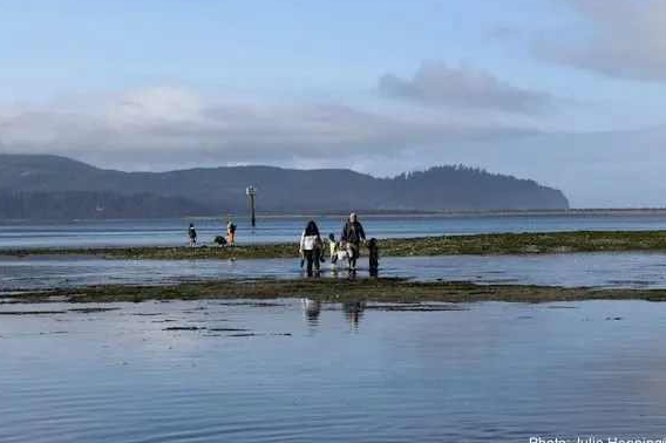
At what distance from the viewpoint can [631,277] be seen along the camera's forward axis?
4297 cm

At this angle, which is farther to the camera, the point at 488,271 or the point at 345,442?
the point at 488,271

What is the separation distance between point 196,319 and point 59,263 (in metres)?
41.9

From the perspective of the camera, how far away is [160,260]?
69.6 metres

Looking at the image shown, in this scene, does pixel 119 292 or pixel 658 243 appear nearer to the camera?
pixel 119 292

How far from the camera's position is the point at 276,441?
13.9m

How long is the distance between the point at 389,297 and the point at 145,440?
855 inches

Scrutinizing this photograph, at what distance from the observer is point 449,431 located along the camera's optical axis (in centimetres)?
1414

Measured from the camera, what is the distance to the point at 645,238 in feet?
240

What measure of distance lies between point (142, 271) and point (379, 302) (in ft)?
82.6

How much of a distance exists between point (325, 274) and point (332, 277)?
2.51 metres

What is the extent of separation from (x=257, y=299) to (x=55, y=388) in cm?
1810

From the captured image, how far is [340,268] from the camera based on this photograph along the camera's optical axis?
5398cm

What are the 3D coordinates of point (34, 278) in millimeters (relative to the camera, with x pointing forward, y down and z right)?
(52373, 2421, -12701)

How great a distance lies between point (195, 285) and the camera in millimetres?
43136

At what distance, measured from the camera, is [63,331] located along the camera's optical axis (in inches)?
1076

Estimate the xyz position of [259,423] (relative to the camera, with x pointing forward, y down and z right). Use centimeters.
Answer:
(1496, 246, -89)

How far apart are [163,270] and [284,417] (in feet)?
141

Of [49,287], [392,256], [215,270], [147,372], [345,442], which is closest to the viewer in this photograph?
[345,442]

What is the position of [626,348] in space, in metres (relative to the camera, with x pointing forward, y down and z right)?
(21.49, 2.22, 5.11)

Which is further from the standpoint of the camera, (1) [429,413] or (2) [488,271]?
(2) [488,271]

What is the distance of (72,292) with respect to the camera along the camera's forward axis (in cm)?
4146

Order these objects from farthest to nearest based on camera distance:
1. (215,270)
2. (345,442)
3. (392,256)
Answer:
1. (392,256)
2. (215,270)
3. (345,442)
